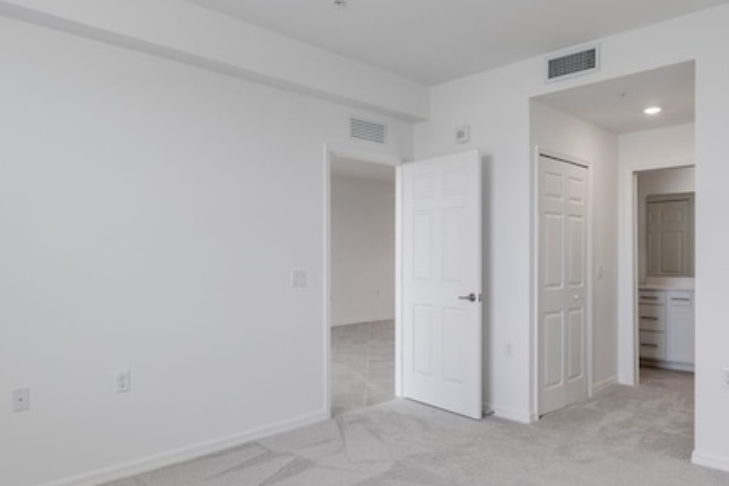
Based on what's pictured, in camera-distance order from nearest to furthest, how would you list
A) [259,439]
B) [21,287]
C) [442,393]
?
[21,287]
[259,439]
[442,393]

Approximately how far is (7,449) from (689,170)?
6477 mm

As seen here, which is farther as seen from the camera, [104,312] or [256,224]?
[256,224]

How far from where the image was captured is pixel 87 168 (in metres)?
3.01

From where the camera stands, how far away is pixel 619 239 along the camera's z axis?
509 centimetres

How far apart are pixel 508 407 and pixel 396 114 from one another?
2519mm

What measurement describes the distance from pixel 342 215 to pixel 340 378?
424cm

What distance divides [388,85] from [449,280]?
5.34ft

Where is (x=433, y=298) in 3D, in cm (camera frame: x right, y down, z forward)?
(57, 46, 445)

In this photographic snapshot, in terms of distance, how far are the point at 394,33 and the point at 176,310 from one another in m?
2.25

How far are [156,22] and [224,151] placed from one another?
2.71 feet

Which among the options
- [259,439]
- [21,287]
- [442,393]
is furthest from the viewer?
[442,393]

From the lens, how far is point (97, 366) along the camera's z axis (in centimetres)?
301

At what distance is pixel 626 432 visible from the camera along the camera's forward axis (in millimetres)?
3682

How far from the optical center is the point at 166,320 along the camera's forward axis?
3.28m

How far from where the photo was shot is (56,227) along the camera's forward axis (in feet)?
9.47

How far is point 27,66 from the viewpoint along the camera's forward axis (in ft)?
9.28

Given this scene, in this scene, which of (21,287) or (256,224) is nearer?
(21,287)

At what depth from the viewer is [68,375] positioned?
9.54 ft

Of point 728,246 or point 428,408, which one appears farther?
point 428,408

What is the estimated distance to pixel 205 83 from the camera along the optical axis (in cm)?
350

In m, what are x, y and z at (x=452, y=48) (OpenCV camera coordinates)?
(0.62, -1.37, 3.86)

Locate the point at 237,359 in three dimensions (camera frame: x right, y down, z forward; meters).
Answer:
(-0.84, 0.78, 3.60)
